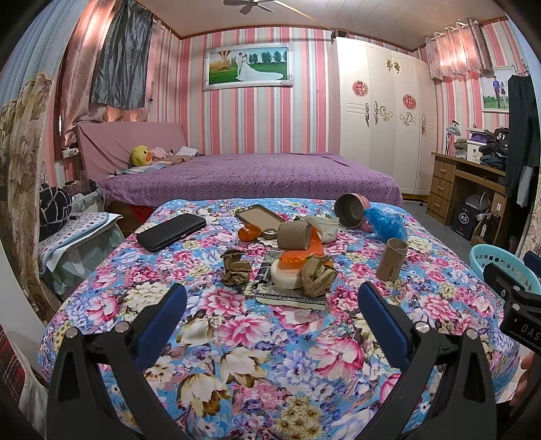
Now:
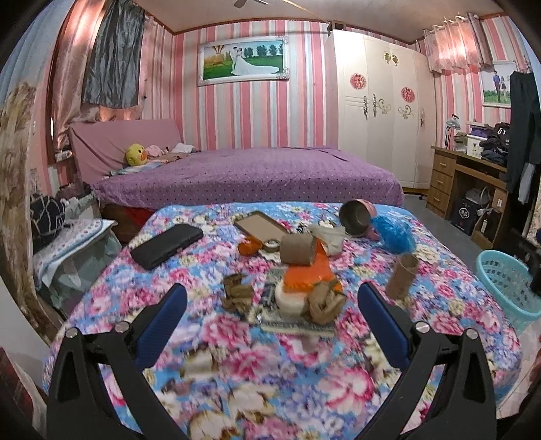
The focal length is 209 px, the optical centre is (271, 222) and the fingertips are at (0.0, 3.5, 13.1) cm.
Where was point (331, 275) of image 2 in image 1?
[323, 254]
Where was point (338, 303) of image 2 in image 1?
[328, 275]
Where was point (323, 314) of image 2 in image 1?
[314, 285]
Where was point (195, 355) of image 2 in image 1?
[192, 321]
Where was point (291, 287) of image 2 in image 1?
[285, 262]
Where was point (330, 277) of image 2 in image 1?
[322, 254]
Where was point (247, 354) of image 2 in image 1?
[241, 321]
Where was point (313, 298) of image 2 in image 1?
[304, 271]
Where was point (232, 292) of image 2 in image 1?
[231, 267]
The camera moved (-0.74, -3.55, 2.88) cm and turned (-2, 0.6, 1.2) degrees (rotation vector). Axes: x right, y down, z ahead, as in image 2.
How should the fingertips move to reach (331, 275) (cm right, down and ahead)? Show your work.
In image 1: (323, 254)
Lens distortion: small
Without the rotation = (323, 254) rotated by (2, -0.6, -1.2) degrees = (321, 245)
Parallax in y = 245 - 275 = -30 px
Pixels from centre = 245 - 222 = 23 px
Depth = (focal length * move down - pixels from centre * move ahead) / parallax = (209 * (-3.55) - 23 * 2.88) / (-30) = (-741.95 - 66.24) / (-30) = -808.19 / (-30) = 26.9 cm
Right of the camera: about 8.2 cm
Down from the camera: about 7.1 cm
Offset = (right, down, depth) - fingertips = (8.2, 7.1, 26.9) - (0.0, 3.5, 13.1) = (8.2, 3.6, 13.8) cm
Between the fingers? no
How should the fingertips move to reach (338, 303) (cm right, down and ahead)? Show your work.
In image 1: (328, 275)
Lens distortion: too large to triangulate
Estimated depth: about 20.9 cm
Right of the camera: about 7.4 cm
Down from the camera: about 8.9 cm
Offset = (right, down, depth) - fingertips = (7.4, 8.9, 20.9) - (0.0, 3.5, 13.1) = (7.4, 5.4, 7.8) cm
Between the fingers? no
